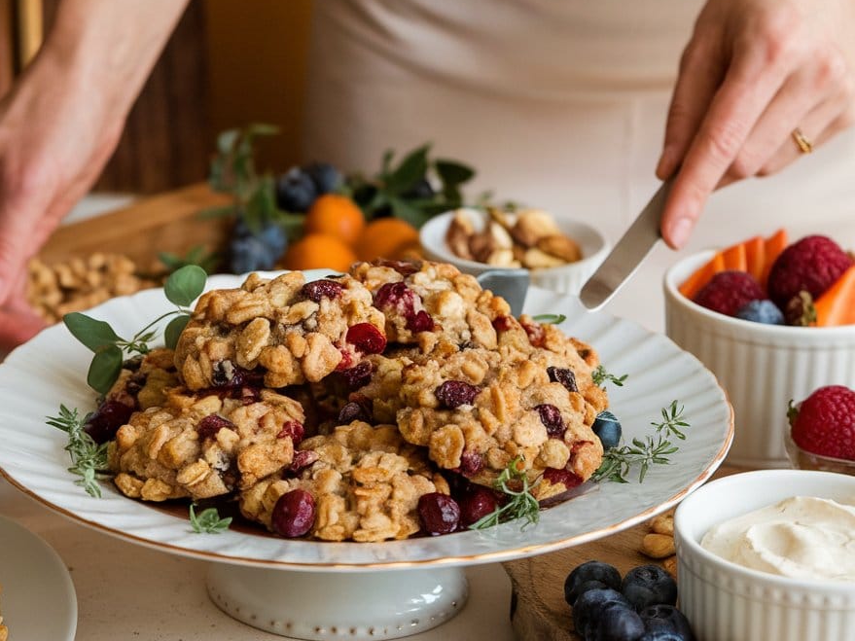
distance camera to the small white plate near (167, 525) (millimetres)	663
the white ramekin near (537, 276) distance from viewpoint (millimetres)	947
measured depth of the bowl of mixed nuts near (517, 243) (millimetres)	983
depth of pixel (316, 256) (millimetres)	1015
real distance the bowl of mixed nuts near (517, 243) to the small white plate near (167, 525) (millimetres)	362
